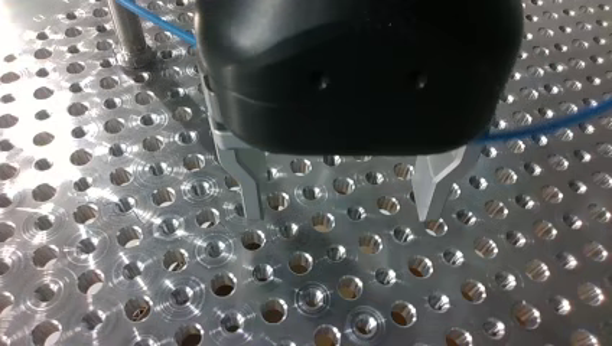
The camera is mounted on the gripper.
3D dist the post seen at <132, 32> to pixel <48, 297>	11.9 cm
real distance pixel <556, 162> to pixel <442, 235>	7.2 cm
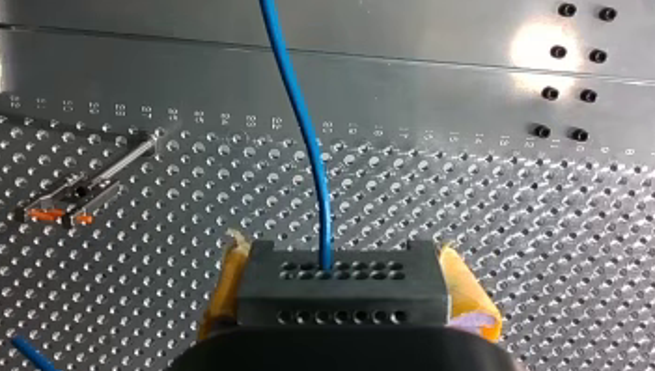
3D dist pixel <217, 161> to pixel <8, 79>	16.5 cm
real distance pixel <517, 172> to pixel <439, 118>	7.9 cm
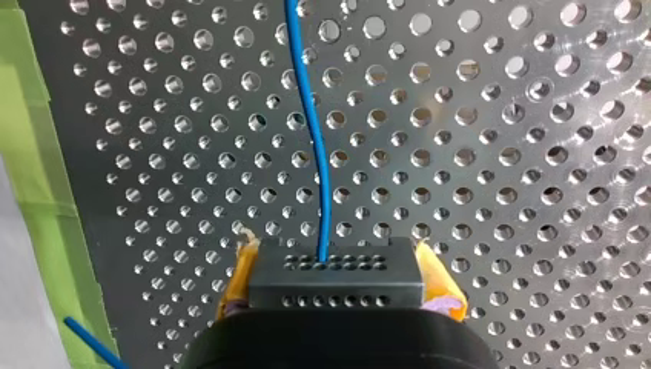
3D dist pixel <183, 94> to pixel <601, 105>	19.3 cm
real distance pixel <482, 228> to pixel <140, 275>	20.5 cm
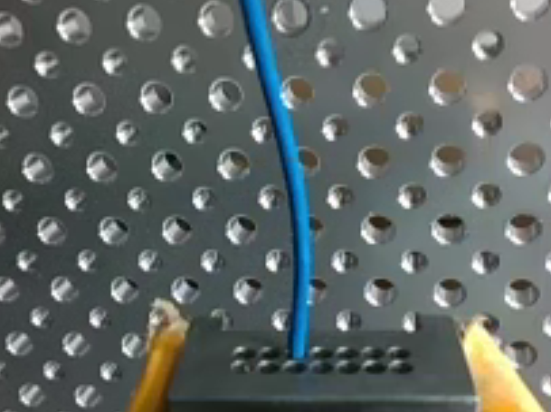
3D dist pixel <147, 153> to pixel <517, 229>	10.7 cm
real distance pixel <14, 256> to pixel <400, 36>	13.7 cm
